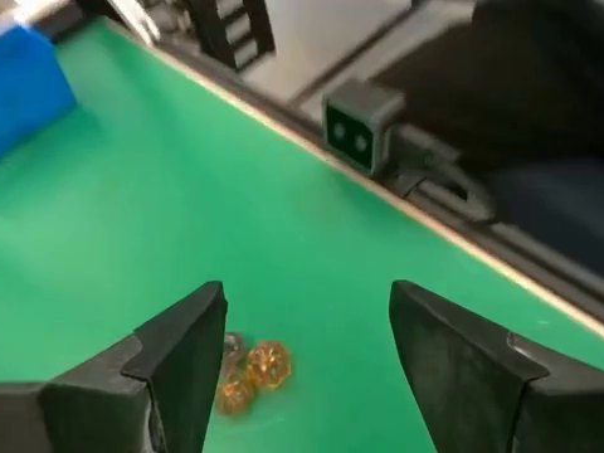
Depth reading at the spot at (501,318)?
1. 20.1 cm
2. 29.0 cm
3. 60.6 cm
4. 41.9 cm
1
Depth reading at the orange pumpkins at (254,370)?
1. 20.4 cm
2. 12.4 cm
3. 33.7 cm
1
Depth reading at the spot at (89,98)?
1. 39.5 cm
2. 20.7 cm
1
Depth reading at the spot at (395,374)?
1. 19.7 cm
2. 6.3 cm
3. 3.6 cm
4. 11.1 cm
1
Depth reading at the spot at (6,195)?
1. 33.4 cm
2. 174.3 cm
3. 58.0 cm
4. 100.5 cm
1
